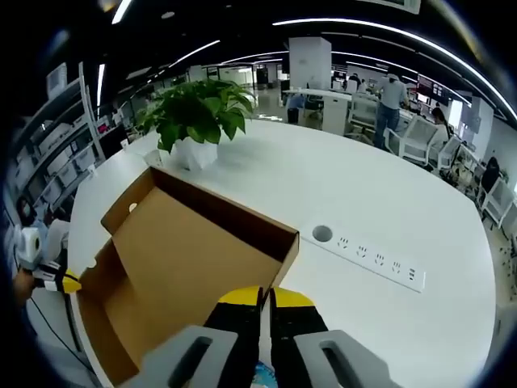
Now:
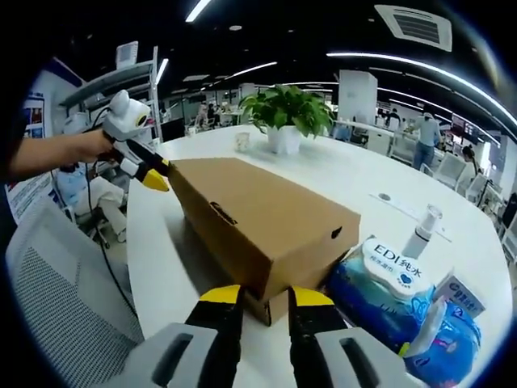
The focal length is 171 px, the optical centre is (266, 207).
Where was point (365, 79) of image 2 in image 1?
[317, 44]
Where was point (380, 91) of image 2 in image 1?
[335, 55]
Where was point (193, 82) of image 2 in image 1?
[137, 78]
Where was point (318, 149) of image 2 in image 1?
[247, 144]
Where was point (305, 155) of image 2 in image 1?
[225, 163]
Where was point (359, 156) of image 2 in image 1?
[300, 145]
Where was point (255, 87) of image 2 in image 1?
[203, 69]
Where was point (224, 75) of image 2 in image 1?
[167, 63]
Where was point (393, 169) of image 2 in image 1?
[347, 158]
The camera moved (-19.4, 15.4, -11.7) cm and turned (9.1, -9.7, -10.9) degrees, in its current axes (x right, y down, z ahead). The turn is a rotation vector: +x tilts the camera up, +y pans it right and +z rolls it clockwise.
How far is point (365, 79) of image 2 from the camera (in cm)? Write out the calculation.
In image 1: (317, 44)
Lens distortion: too large to triangulate
Depth ~ 334.8 cm
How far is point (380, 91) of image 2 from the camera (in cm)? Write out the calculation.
In image 1: (335, 55)
Lens distortion: too large to triangulate
Depth ~ 401.4 cm
